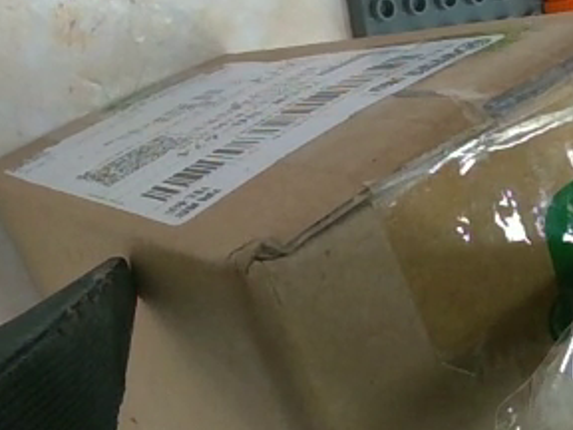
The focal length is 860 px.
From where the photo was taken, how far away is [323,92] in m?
0.179

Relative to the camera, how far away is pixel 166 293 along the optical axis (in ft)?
0.473

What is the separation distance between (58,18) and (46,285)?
8.3cm

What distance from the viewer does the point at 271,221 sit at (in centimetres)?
12.3

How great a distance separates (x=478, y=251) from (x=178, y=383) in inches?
2.54

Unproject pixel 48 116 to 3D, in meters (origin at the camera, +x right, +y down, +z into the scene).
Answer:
(-0.073, -0.031, 0.275)

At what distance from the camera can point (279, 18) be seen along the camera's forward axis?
0.312 metres

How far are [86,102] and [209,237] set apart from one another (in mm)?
168

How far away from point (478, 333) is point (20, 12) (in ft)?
0.632

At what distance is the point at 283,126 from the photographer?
16.6 centimetres

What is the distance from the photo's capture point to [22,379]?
0.334 ft

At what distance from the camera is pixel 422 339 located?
125 millimetres

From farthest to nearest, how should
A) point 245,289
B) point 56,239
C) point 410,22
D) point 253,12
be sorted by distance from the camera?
point 410,22, point 253,12, point 56,239, point 245,289

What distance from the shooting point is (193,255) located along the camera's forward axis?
12.5cm

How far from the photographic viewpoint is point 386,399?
4.82 inches

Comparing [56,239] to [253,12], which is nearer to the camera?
[56,239]

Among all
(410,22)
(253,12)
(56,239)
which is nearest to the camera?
(56,239)

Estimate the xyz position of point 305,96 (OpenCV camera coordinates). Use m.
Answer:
(0.004, -0.025, 0.183)

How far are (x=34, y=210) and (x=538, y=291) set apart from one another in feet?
0.421

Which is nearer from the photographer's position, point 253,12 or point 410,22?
point 253,12

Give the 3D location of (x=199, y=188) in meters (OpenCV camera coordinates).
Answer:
(-0.015, -0.005, 0.152)

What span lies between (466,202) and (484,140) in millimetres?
10
